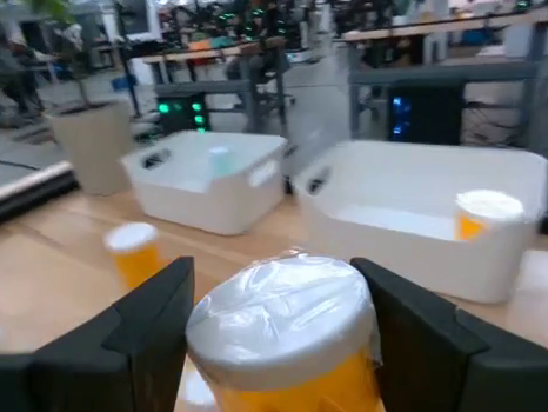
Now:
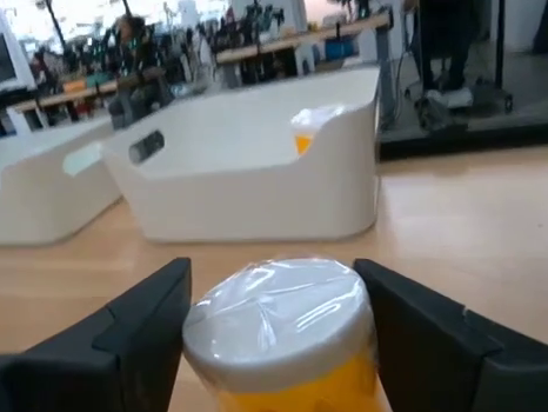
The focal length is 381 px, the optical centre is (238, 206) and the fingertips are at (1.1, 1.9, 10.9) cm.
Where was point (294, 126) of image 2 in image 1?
[462, 206]
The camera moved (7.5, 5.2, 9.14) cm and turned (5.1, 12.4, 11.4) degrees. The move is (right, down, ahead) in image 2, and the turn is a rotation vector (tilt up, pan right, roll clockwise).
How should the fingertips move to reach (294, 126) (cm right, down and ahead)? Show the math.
In image 1: (462, 206)
Lens distortion: small
With the camera's turn undone = (462, 206) rotated by (-5.1, -12.4, -11.4) degrees = (362, 206)
Disparity in y = 206 - 126 = 80 px
Pixels from centre = 206 - 206 = 0 px
Depth = (focal length · move down - pixels from centre · move ahead) / disparity = (381 · 5.2 - 0 · 9.14) / 80 = (1981.2 - 0) / 80 = 1981.2 / 80 = 24.8 cm
Right of the camera = (x - centre x) · depth / focal length = (294 - 238) · 24.8 / 381 = 3.6 cm
Down from the camera = (y - centre y) · depth / focal length = (126 - 206) · 24.8 / 381 = -5.2 cm
From the fingertips = (right, down, depth) - fingertips = (3.6, -5.2, 24.8) - (1.1, 1.9, 10.9) = (2.5, -7.1, 13.9) cm
If I closed now, would that point be between the fingertips? no
